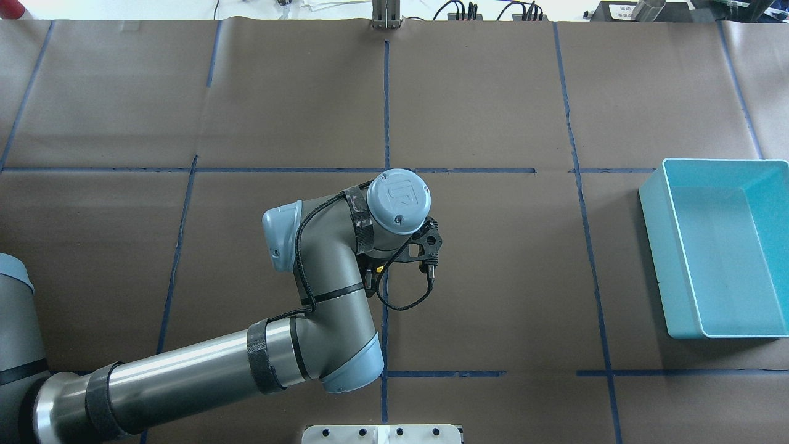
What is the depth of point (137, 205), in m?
0.863
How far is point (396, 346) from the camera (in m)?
0.770
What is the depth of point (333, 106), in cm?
95.2
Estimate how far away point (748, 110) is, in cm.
96.0
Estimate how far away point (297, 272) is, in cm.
49.2
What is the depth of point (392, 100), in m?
0.964
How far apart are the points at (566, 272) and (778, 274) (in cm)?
39.5
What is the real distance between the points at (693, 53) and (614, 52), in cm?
18.5
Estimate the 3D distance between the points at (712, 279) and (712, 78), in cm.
48.2
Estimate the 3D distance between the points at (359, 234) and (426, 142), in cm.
48.1
